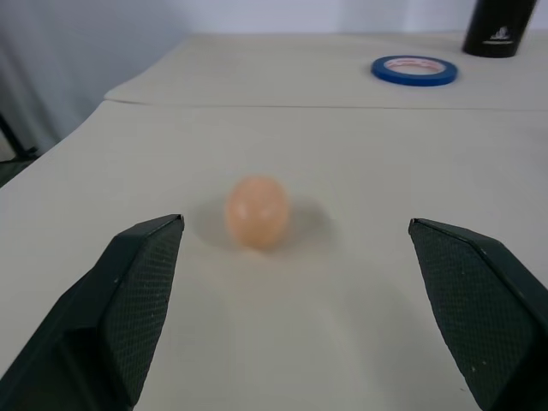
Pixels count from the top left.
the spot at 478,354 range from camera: 69mm
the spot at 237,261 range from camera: 188mm
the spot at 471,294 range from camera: 72mm
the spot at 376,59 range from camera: 514mm
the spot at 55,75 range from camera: 873mm
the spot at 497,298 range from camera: 64mm
